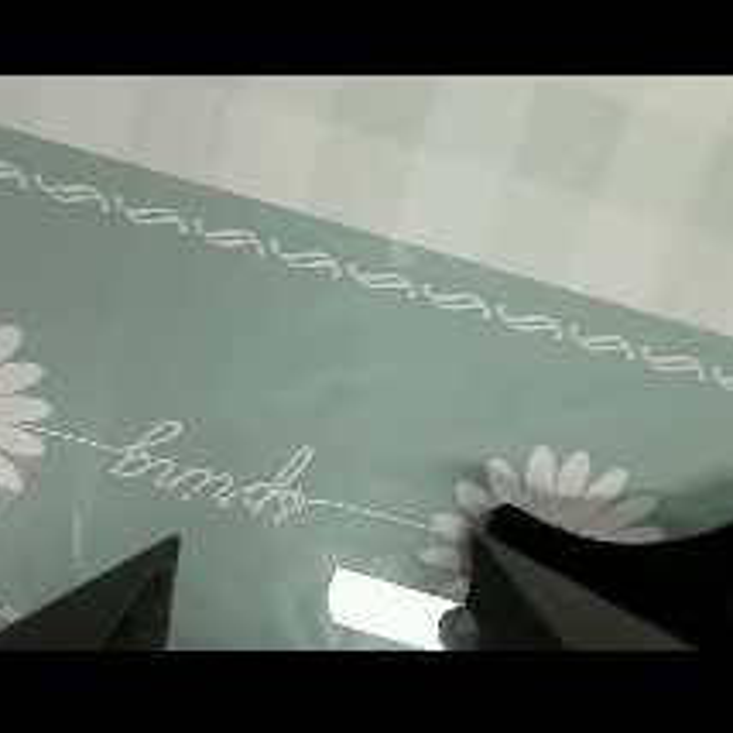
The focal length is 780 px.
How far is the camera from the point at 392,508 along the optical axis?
40.2cm

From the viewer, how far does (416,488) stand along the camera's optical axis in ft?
1.306

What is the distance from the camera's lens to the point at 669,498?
0.403 m

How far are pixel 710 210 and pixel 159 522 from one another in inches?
11.89

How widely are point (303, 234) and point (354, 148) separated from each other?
0.043 meters

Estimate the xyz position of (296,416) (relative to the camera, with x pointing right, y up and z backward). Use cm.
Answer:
(-3.5, -2.4, -38.4)

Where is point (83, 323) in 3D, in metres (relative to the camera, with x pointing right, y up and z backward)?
(-0.134, 0.020, -0.366)

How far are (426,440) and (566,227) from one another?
11.9cm

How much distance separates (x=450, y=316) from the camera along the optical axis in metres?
0.371

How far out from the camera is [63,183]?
34.4 centimetres

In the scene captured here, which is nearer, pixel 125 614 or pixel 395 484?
pixel 125 614

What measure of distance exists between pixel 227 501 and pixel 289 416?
0.190ft

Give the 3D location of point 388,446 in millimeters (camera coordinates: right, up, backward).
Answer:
(11, -40, -391)

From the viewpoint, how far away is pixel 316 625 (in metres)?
0.423

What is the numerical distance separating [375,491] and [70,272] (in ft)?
0.597

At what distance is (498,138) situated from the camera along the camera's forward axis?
1.136ft

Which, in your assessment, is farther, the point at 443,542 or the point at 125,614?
the point at 443,542

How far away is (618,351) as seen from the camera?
37.9 cm

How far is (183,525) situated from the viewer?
0.403 m

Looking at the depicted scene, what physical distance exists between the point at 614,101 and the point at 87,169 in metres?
0.227
